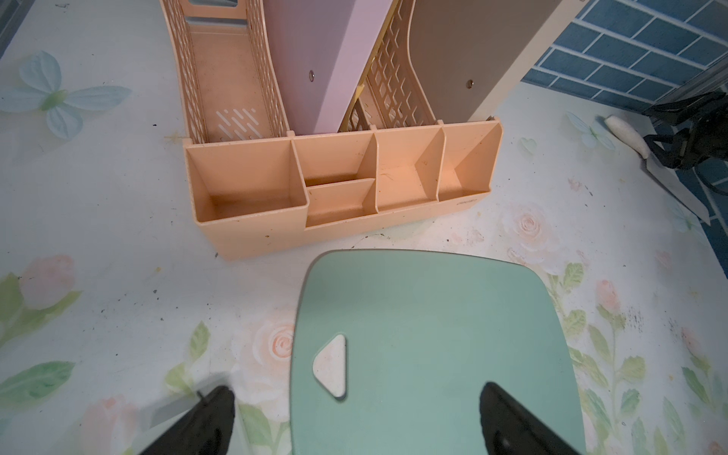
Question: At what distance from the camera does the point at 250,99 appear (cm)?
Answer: 33.1 cm

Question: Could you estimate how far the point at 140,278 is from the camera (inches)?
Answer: 9.6 in

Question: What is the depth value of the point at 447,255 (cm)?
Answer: 33.3 cm

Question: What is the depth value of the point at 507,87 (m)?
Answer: 0.257 m

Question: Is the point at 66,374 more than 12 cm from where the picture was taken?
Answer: yep

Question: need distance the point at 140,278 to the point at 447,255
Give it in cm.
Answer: 33.8 cm

